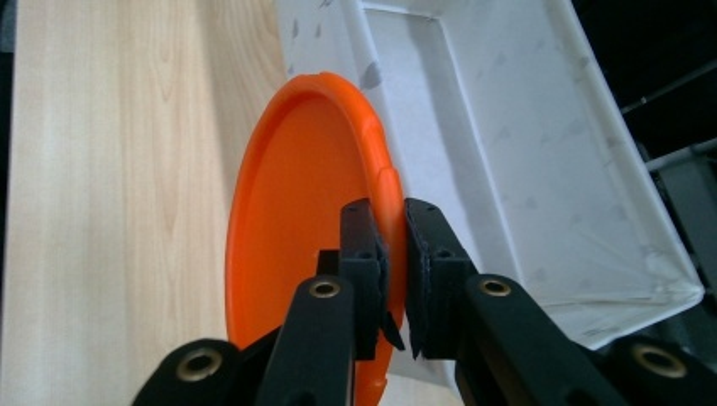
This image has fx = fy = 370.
Is it the spot at pixel (229, 137) or the spot at pixel (109, 332) that's farther from the camera?
[A] the spot at pixel (109, 332) [B] the spot at pixel (229, 137)
-> [B]
Is it the spot at pixel (234, 32) or the spot at pixel (330, 256) that's farther from the camera?
[A] the spot at pixel (330, 256) [B] the spot at pixel (234, 32)
-> [B]
Is it the spot at pixel (377, 219) or the spot at pixel (296, 41) that's farther from the camera?
[A] the spot at pixel (296, 41) [B] the spot at pixel (377, 219)
-> [A]
